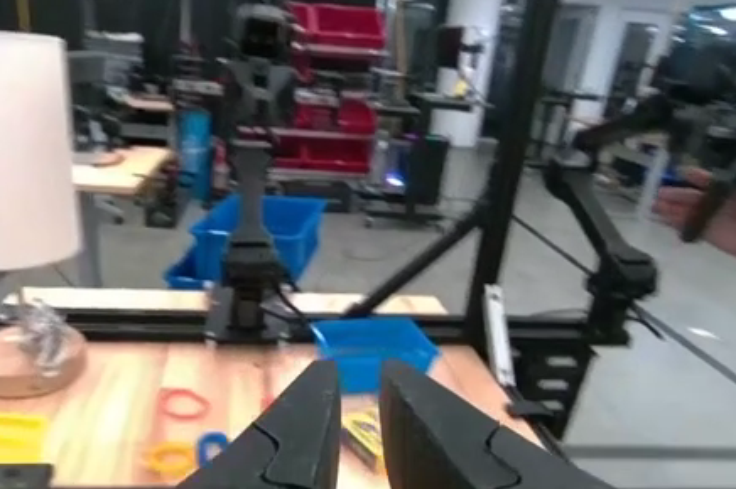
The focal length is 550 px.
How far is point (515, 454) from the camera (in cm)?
6.7
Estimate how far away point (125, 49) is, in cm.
399.9
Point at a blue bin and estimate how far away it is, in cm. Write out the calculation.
Location: (395, 336)
Opposite edges: (323, 358), (438, 351)
Size in the image = sqrt((438 - 323)**2 + (358 - 351)**2) = 115 px
Real size ~ 15.5 cm
Distance from the camera = focal length * real size / size in the image = 550 * 15.5 / 115 = 74.1 cm
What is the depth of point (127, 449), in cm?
60.5
